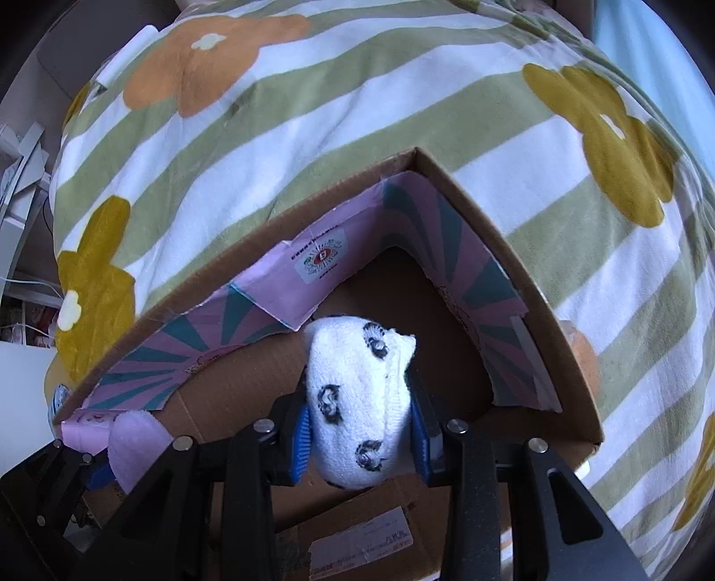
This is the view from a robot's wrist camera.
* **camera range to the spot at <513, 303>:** 10.4 centimetres
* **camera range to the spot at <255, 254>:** 10.5 centimetres
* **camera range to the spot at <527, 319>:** 10.0 centimetres
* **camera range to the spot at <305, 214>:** 10.5 centimetres
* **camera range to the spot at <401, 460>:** 8.3 centimetres
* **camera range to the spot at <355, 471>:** 7.9 centimetres
